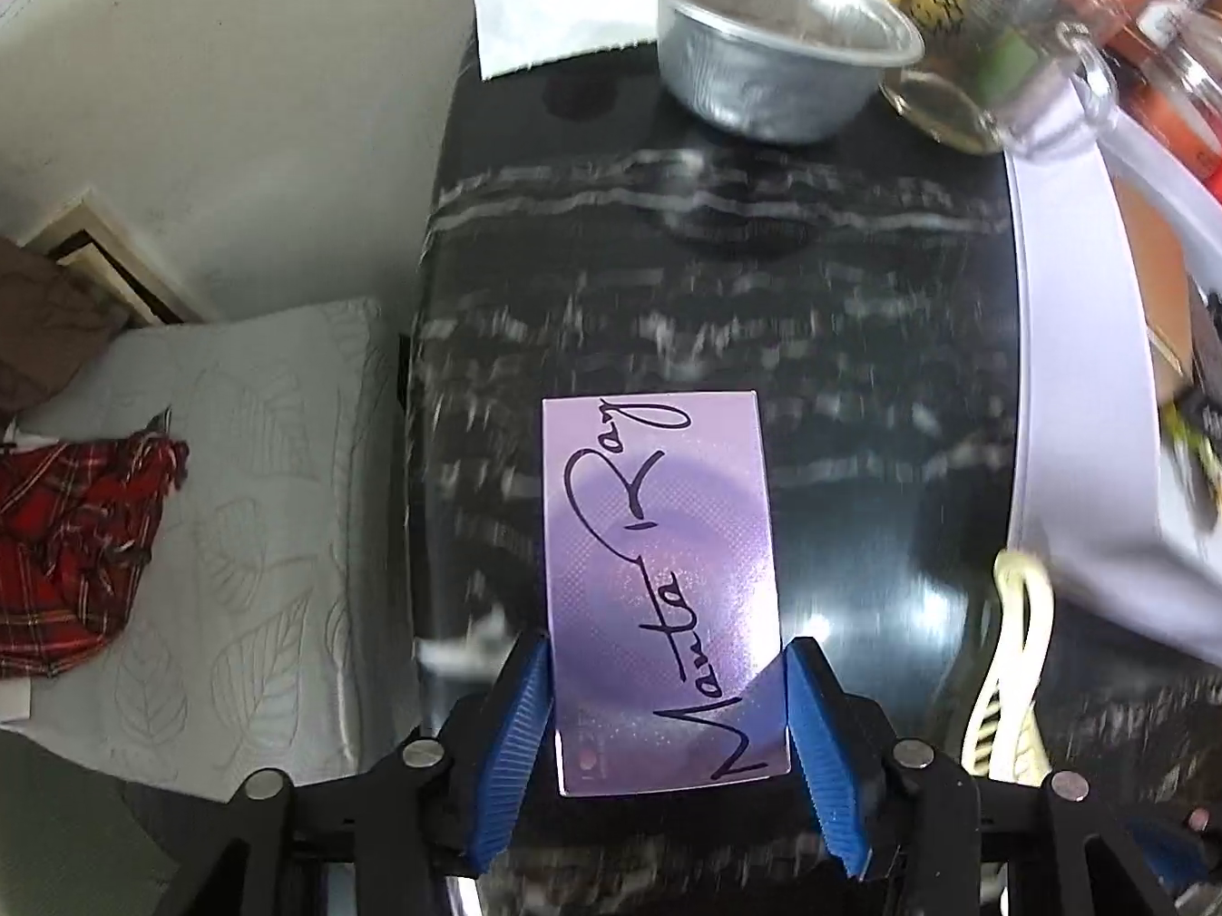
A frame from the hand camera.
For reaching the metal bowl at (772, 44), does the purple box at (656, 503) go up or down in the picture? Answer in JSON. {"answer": "up"}
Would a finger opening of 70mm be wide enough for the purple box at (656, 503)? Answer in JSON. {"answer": true}
